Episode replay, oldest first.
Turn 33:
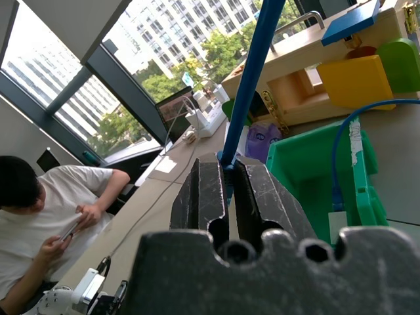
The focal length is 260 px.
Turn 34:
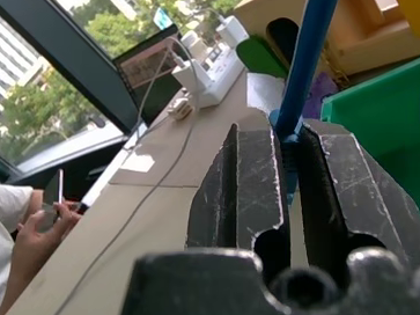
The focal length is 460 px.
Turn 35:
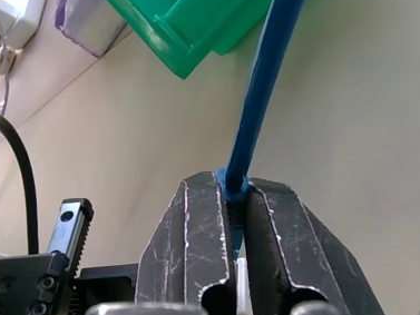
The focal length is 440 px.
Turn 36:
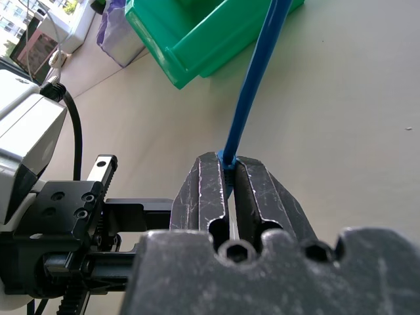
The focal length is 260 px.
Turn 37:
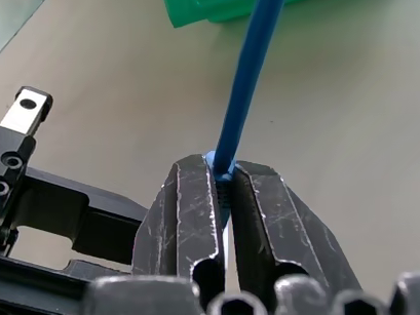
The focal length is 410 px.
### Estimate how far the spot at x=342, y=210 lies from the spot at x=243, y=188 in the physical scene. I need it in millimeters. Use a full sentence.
The actual distance between the spot at x=243, y=188 and the spot at x=342, y=210 is close to 83 mm.

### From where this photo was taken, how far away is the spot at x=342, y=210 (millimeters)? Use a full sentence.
The camera sees the spot at x=342, y=210 at a depth of 153 mm.

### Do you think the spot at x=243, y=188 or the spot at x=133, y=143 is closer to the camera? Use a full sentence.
Depth-wise, of the spot at x=243, y=188 and the spot at x=133, y=143, the nearer is the spot at x=243, y=188.

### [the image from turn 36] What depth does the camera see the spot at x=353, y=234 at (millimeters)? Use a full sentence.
The photo places the spot at x=353, y=234 at a depth of 48 mm.

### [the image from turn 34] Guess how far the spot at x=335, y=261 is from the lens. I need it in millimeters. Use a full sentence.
Looking through the camera, the spot at x=335, y=261 is about 71 mm away.

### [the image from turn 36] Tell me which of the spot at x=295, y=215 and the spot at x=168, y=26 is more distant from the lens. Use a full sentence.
Between the spot at x=295, y=215 and the spot at x=168, y=26, the more distant from the lens is the spot at x=168, y=26.

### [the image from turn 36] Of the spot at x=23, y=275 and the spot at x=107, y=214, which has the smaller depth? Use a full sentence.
For the spot at x=23, y=275 versus the spot at x=107, y=214, closer to the camera is the spot at x=23, y=275.

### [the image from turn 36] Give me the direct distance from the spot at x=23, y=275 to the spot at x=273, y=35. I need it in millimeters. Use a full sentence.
The spot at x=23, y=275 and the spot at x=273, y=35 sit about 129 mm from each other.

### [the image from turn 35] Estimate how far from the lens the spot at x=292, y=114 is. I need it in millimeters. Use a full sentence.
The range from the camera to the spot at x=292, y=114 is 193 mm.

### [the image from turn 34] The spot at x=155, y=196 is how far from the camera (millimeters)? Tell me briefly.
The spot at x=155, y=196 sits 730 mm from the camera.

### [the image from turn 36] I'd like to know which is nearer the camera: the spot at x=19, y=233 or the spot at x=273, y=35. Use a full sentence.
Of the spot at x=19, y=233 and the spot at x=273, y=35, the shallower in depth is the spot at x=273, y=35.

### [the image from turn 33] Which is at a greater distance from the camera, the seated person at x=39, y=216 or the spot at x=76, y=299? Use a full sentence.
Of the seated person at x=39, y=216 and the spot at x=76, y=299, the one sitting further away is the seated person at x=39, y=216.

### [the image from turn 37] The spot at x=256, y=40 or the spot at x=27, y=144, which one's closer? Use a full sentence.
Between the spot at x=27, y=144 and the spot at x=256, y=40, the one that comes first in depth is the spot at x=256, y=40.

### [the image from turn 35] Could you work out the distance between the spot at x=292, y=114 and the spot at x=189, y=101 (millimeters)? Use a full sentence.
In the real scene, the spot at x=292, y=114 and the spot at x=189, y=101 are separated by 81 mm, point to point.

